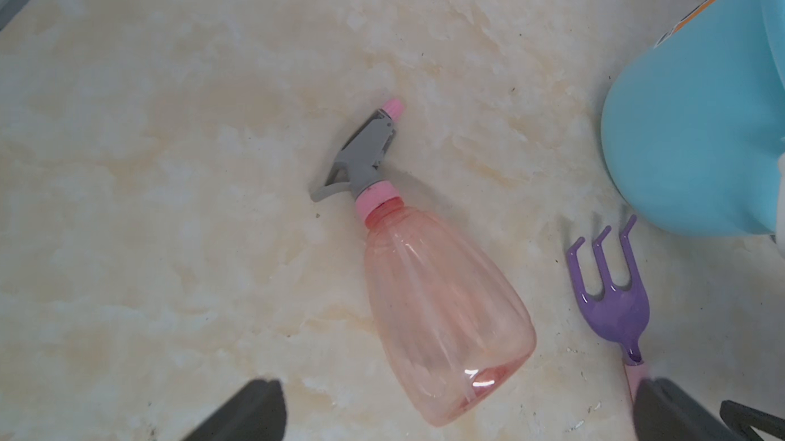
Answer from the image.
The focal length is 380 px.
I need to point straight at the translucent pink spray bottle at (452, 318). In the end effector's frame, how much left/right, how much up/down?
0.1 inches to the right and 2.8 inches down
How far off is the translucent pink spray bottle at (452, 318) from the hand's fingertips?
4.5 inches
